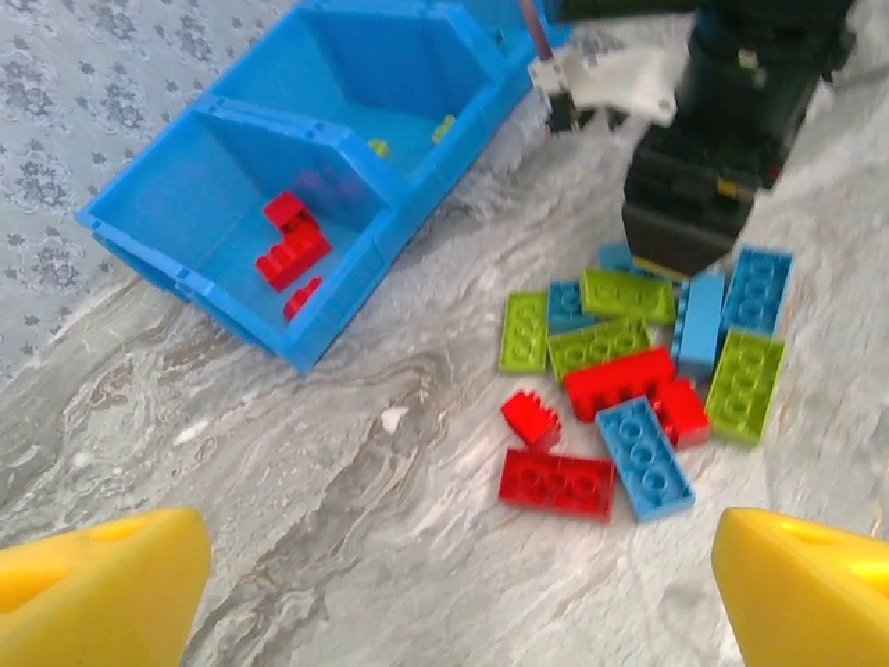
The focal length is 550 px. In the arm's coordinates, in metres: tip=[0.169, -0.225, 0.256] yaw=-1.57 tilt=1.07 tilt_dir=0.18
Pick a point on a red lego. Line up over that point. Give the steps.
Red lego: at (563, 485)
Spot straight below the gripper: (602, 646)
Offset right in the picture ~ -0.009 m
Offset up in the picture ~ 0.081 m
Picture right, in the arm's axes = (cos(yaw), sin(yaw)) = (cos(-1.57), sin(-1.57)) = (0.001, -1.000)
Picture up, in the arm's axes = (-sin(yaw), cos(yaw)) = (1.000, 0.001)
Move = offset right * picture right + offset up * picture up = -0.009 * (0.001, -1.000) + 0.081 * (1.000, 0.001) = (0.081, 0.009) m
Target = tip + move = (0.169, -0.225) + (0.081, 0.009) = (0.250, -0.216) m
Distance to move = sqrt(0.081**2 + 0.009**2) = 0.081 m
Lined up before moving (within 0.02 m)? 0.081 >= 0.02, so no
